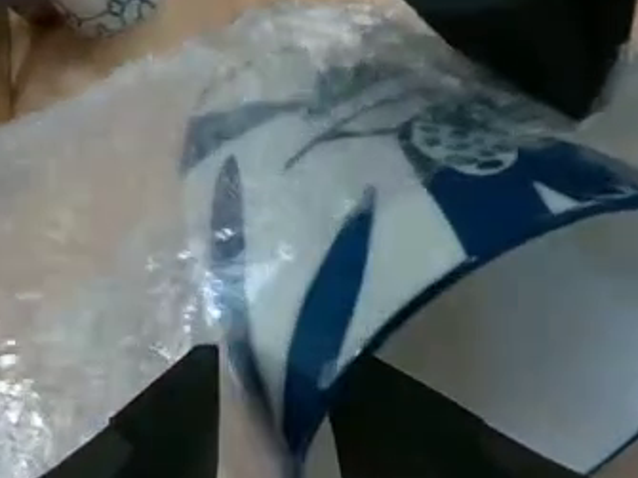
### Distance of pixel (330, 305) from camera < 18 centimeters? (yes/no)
yes

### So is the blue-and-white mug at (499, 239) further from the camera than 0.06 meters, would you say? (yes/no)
yes

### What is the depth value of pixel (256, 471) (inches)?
roughly 6.4 inches

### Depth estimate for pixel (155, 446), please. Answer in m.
roughly 0.065 meters

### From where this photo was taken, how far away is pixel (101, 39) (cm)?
roughly 34.9 centimeters

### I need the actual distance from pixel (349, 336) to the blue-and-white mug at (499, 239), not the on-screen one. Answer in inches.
roughly 1.0 inches

